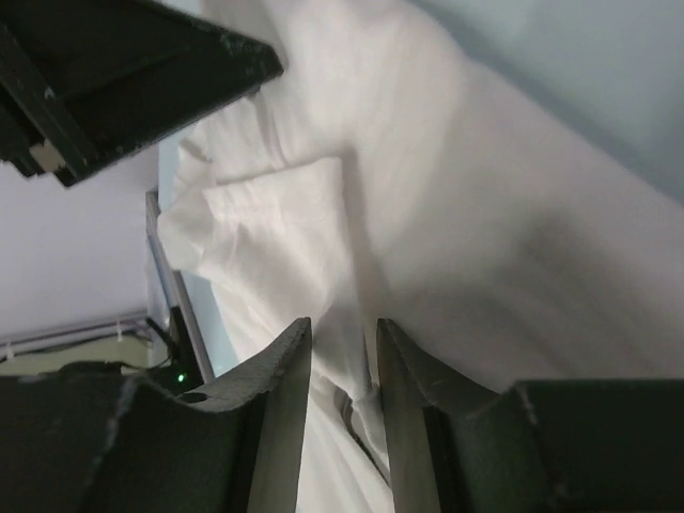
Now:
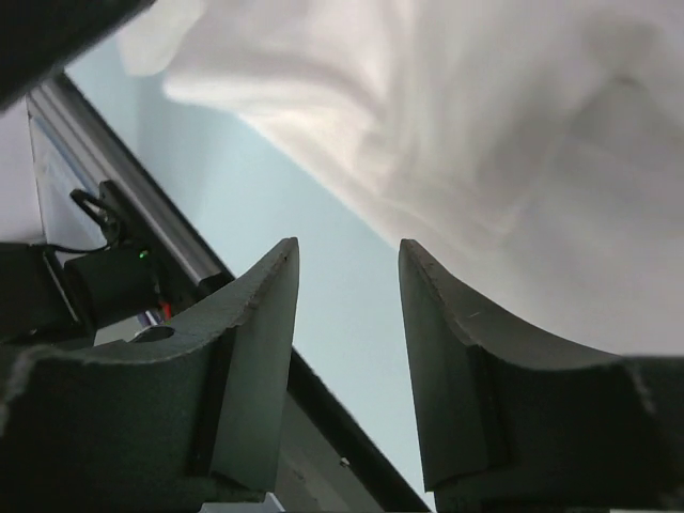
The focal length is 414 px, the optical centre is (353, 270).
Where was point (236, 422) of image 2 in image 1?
on the gripper
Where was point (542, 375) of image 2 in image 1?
on the gripper
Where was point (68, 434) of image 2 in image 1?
on the gripper
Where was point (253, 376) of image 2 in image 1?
on the gripper
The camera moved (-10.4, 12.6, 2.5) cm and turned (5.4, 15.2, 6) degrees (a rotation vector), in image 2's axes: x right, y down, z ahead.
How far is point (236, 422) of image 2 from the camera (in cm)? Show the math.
Match in image 1: it moves with the camera, so can't triangulate
Depth by eye ≈ 7.7 cm
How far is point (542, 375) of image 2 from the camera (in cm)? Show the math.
Match in image 1: it moves with the camera, so can't triangulate
Depth by eye ≈ 4.7 cm
